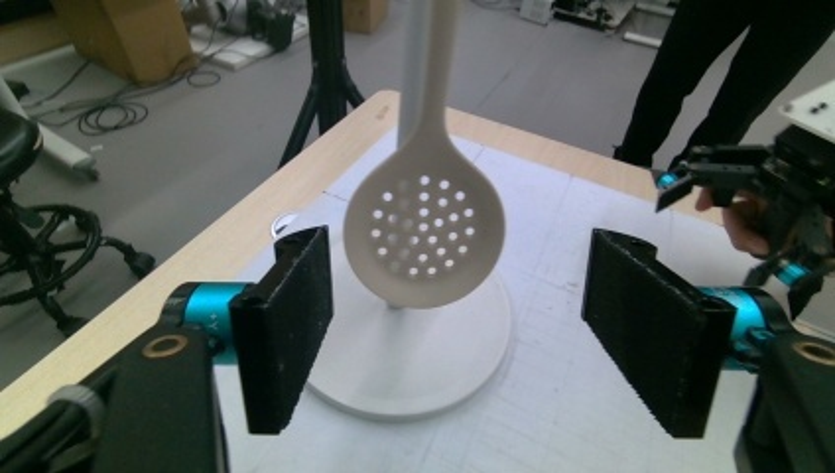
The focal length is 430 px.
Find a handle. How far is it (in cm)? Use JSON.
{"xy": [434, 22], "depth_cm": 20.9}
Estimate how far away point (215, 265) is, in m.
0.423
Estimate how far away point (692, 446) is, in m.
0.328
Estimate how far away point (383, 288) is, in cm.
28.1
